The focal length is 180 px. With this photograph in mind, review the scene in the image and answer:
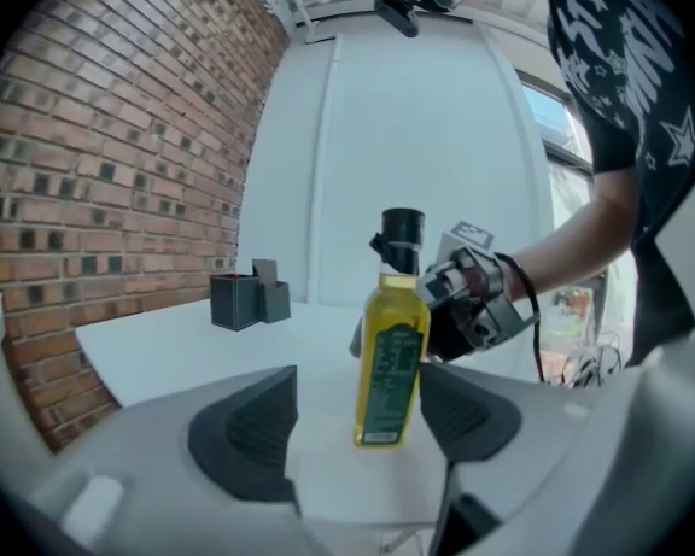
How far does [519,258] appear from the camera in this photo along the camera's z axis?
0.180m

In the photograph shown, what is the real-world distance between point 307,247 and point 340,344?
43.1 centimetres

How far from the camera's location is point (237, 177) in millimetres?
673

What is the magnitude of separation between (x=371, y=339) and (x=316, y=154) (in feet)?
2.467

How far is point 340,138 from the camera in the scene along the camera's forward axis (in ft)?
2.101

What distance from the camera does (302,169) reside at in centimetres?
66.9

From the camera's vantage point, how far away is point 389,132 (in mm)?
608

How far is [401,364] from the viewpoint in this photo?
0.386 ft

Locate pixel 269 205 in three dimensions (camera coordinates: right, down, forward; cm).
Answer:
(-32.9, -30.5, 70.4)

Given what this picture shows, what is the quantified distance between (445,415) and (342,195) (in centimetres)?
70.4

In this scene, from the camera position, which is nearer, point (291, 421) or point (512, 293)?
point (291, 421)

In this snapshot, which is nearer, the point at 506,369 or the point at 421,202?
the point at 506,369

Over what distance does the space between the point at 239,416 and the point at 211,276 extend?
0.408 metres

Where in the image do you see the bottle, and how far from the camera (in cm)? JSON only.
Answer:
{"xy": [390, 356], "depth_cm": 11.8}

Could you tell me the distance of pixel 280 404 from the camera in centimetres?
7.2

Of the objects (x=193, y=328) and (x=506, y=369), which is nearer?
(x=506, y=369)

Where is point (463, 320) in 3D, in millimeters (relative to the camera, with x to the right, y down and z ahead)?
(134, 49, 185)

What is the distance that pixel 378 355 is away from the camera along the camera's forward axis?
12.0cm
